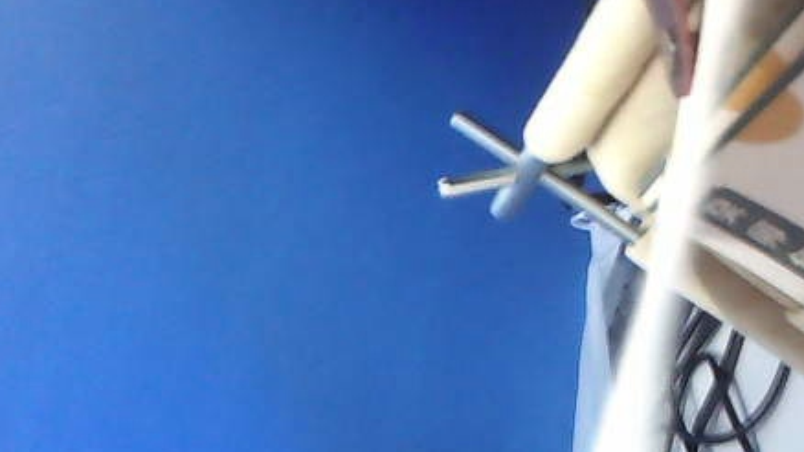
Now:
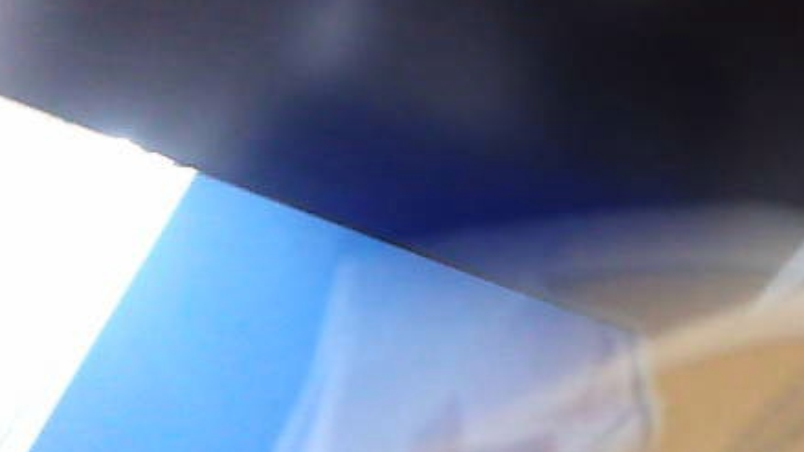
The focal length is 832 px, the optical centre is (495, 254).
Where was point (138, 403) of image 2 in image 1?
[12, 81]
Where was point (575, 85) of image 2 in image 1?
out of view
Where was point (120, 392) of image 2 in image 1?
out of view
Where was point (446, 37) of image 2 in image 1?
out of view
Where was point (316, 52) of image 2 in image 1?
out of view
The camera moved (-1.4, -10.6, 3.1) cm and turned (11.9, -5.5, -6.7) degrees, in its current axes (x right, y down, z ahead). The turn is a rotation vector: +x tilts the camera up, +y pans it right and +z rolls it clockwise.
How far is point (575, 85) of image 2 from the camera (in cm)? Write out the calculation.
In image 1: out of view, so can't triangulate
Depth: about 20.6 cm
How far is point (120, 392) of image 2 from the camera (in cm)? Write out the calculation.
In image 1: out of view, so can't triangulate
Depth: about 47.0 cm
